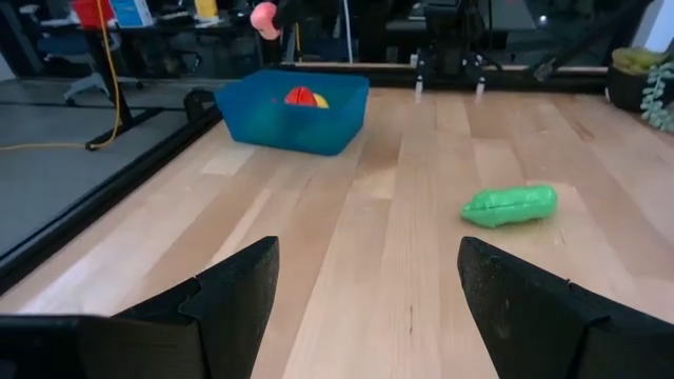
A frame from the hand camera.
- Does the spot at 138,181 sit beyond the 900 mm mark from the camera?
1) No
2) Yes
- 1
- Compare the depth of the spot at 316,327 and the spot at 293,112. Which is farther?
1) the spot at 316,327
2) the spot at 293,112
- 2
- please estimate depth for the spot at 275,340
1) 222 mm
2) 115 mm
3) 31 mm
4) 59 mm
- 1
